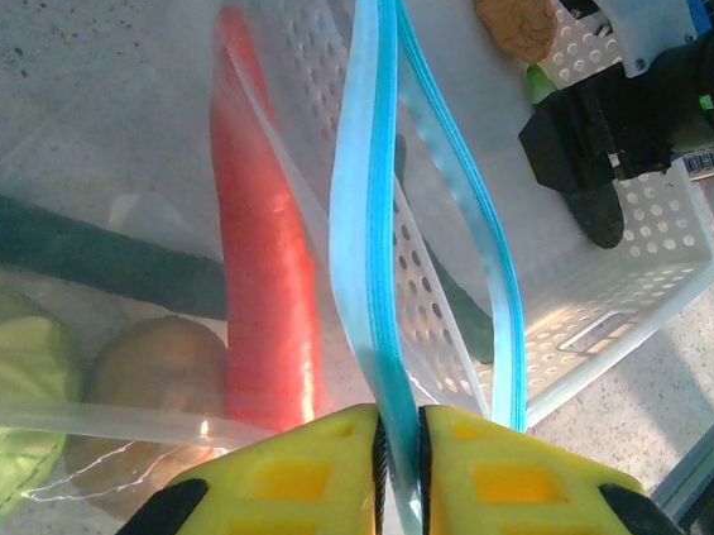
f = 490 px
Cutting a strip off one side of this photo to lose the light-blue zipper at (370,200) but keep the dark cucumber at (92,257), which side should I cut, left or right?
(1) left
(2) right
2
To make 'the light-blue zipper at (370,200) is ___ the camera than the dark cucumber at (92,257)' false, which would you put in the blank, farther from or closer to?
(1) farther from
(2) closer to
1
